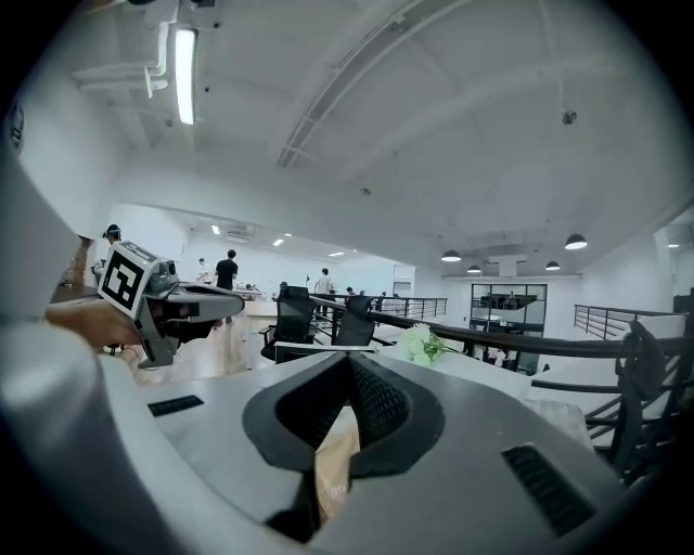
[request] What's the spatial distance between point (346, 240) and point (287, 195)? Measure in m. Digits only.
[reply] 1.67
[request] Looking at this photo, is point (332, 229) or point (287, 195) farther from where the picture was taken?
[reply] point (332, 229)
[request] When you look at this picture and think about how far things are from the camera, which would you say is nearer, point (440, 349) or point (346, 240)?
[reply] point (440, 349)
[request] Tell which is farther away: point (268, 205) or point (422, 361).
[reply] point (268, 205)
